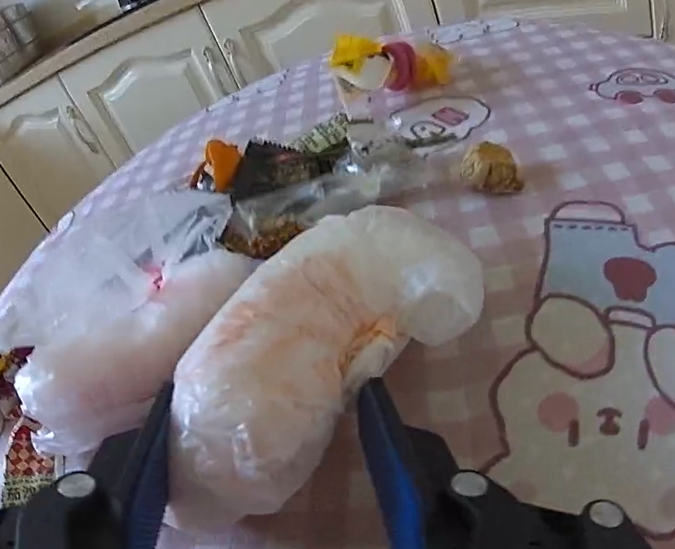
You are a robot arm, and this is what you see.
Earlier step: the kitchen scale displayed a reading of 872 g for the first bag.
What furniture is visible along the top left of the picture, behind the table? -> Cream-coloured cabinets
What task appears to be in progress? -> Picking up a bagged item
How far does the camera sit from the point at (387, 63)? [inches] Answer in JSON. -> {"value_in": 10.7}
the point at (310, 328) further than 11 inches from cam
Answer in JSON. -> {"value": false}
Between the spot at (471, 131) and the spot at (335, 222), how far is it? [inches] Answer in JSON. -> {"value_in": 5.5}
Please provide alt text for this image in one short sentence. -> A gripper reaches toward plastic-wrapped items on a round table with a checked cartoon tablecloth.
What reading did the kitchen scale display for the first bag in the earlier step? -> The kitchen scale displayed 872 g for the first bag.
Find the real distance, not the image one, between the point at (310, 328) and the point at (387, 63). [inches] Answer in JSON. -> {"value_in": 8.3}
